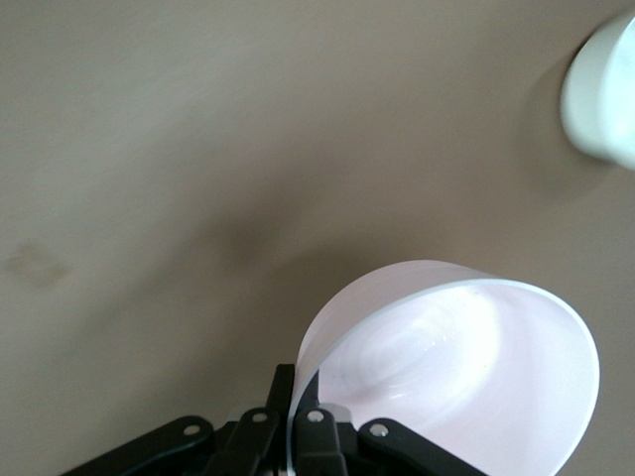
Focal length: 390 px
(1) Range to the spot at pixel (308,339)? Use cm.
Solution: 15.9 centimetres
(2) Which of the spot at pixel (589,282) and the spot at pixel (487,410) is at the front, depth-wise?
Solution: the spot at pixel (487,410)
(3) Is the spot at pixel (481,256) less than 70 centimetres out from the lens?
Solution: yes
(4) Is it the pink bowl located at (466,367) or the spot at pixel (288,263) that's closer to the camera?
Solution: the pink bowl located at (466,367)
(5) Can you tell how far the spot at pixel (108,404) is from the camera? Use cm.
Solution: 26.7 centimetres
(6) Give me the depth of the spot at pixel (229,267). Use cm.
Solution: 26.6 centimetres
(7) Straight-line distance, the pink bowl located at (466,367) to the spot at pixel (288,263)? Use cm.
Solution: 13.8 centimetres
